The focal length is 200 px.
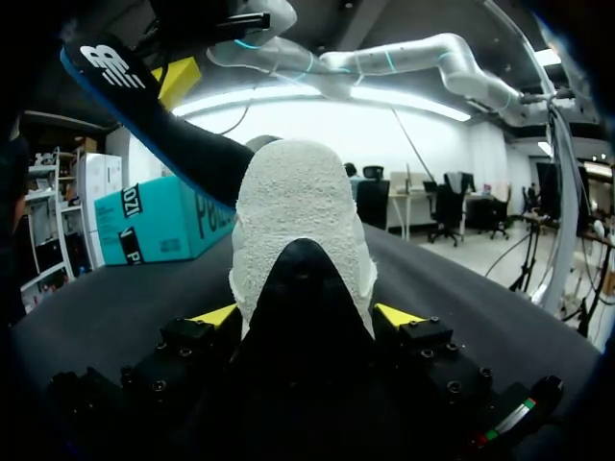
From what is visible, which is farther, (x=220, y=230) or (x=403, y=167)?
(x=403, y=167)

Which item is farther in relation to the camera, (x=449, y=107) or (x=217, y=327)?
(x=449, y=107)

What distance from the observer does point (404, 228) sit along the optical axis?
3.06 meters

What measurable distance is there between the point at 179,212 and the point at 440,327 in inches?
14.88

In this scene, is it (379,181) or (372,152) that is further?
(372,152)

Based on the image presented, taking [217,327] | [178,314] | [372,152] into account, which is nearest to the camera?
[217,327]

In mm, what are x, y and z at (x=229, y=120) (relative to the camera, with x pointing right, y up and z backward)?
(-1336, 1952, -2856)

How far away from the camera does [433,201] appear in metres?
2.95

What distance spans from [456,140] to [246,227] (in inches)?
196.63

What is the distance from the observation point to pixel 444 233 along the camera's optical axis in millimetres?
2743

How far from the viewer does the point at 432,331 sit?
0.206 feet

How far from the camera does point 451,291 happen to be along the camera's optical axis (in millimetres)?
157

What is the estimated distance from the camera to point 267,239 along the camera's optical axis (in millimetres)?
88

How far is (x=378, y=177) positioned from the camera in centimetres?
209.1

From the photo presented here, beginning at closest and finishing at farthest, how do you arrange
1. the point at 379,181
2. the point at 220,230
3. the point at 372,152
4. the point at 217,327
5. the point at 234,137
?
1. the point at 217,327
2. the point at 220,230
3. the point at 379,181
4. the point at 234,137
5. the point at 372,152

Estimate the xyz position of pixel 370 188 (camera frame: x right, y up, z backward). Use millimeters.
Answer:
(692, 520, -2139)

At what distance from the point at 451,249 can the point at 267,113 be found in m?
3.53

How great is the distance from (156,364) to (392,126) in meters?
4.00

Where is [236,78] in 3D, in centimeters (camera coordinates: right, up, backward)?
(-115.9, 256.6, -241.8)

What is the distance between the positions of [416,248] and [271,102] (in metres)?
3.51

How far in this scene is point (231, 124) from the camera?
287.3cm

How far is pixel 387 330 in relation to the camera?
0.08 meters

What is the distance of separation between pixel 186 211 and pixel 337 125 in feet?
10.97
